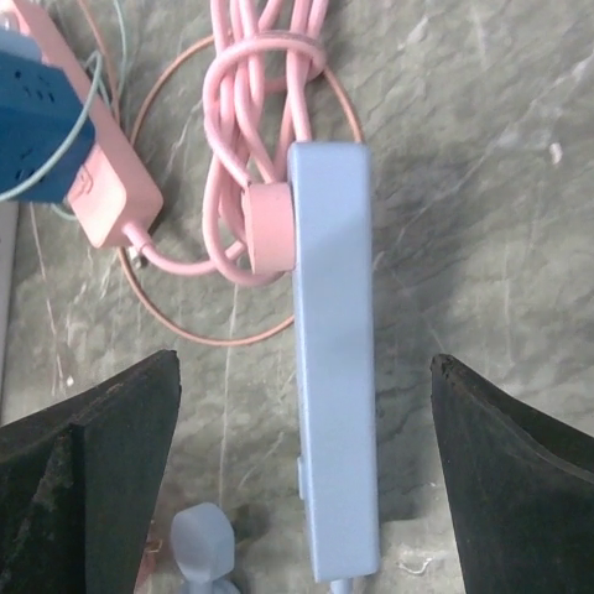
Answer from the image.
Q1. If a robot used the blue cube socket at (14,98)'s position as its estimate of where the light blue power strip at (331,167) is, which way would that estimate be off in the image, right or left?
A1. left

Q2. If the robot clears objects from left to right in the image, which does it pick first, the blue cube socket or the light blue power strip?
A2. the blue cube socket

